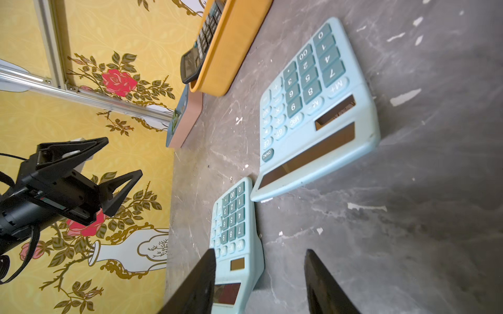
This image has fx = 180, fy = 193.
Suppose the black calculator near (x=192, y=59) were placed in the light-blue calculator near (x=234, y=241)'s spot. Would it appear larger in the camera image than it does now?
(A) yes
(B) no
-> A
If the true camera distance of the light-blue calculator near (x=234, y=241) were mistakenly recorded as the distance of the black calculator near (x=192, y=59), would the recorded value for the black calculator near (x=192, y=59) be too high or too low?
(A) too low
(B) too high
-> A
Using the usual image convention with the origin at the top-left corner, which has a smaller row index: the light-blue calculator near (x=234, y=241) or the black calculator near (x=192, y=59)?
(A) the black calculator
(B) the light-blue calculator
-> A
